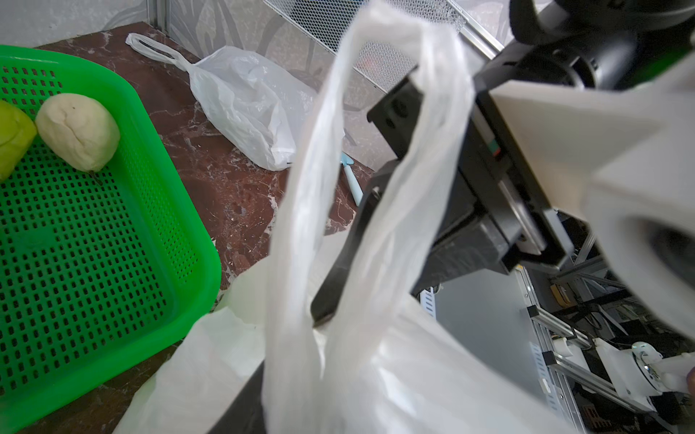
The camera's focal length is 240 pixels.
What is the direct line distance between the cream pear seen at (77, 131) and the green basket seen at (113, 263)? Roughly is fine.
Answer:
approximately 162 mm
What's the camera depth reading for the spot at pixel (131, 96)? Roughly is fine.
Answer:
approximately 332 mm
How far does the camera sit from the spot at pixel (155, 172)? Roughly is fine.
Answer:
approximately 308 mm
